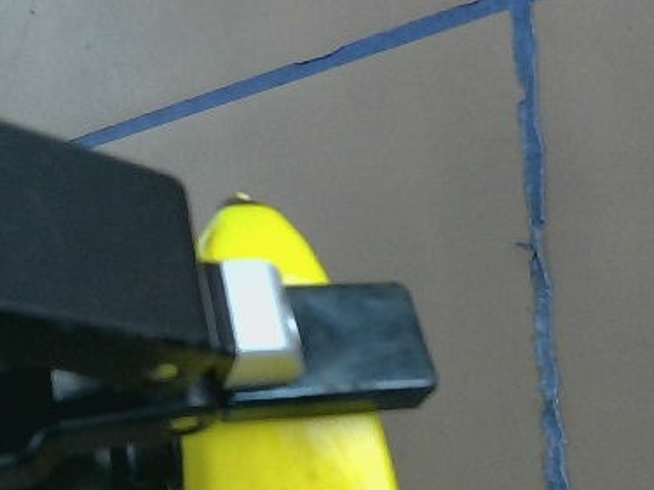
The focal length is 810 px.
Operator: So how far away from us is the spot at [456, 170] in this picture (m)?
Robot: 0.353 m.
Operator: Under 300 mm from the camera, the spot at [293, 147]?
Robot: No.
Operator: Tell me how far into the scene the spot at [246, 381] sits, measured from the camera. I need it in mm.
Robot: 117 mm.
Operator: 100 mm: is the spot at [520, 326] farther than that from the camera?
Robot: Yes.
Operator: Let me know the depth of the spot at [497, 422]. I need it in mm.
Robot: 317 mm.
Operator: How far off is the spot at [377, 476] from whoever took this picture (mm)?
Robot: 124 mm.
